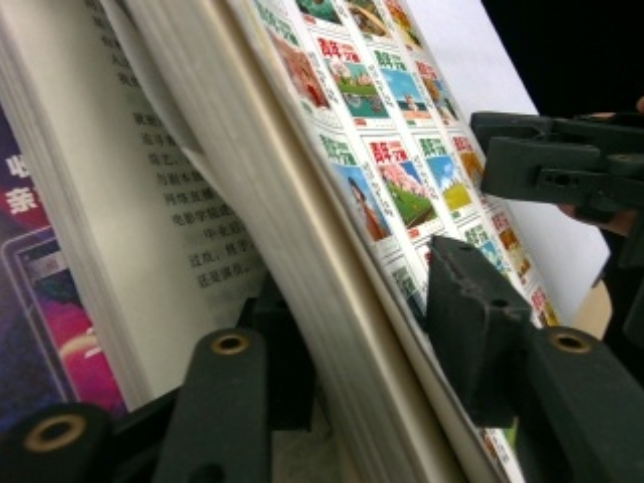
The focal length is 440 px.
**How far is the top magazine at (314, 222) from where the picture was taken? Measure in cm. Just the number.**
7.4

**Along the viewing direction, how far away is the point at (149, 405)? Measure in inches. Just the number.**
2.6

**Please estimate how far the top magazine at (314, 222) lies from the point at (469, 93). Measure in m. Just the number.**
0.267

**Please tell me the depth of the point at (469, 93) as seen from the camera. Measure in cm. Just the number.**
29.8

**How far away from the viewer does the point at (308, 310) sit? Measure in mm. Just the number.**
79

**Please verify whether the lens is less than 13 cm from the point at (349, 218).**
Yes.

